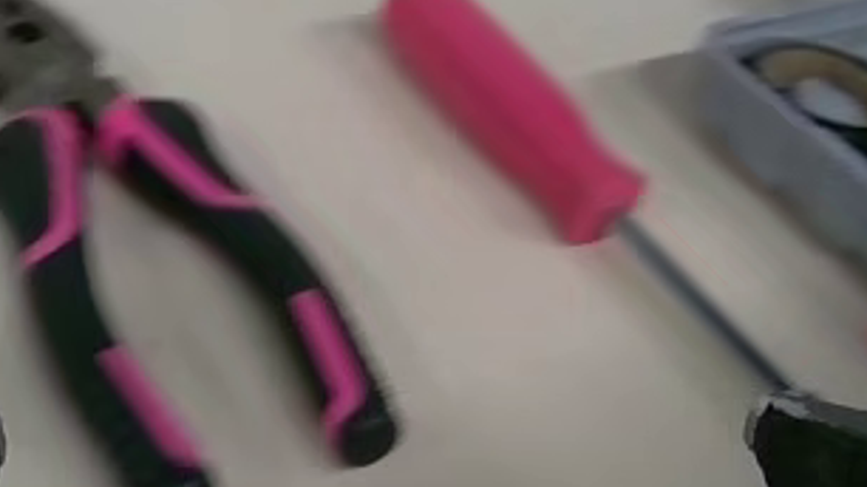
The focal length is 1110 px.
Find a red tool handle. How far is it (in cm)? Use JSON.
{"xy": [460, 55], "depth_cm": 25.4}
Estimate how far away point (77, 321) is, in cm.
18.2
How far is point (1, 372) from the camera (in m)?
0.182
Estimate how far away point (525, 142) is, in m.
0.239
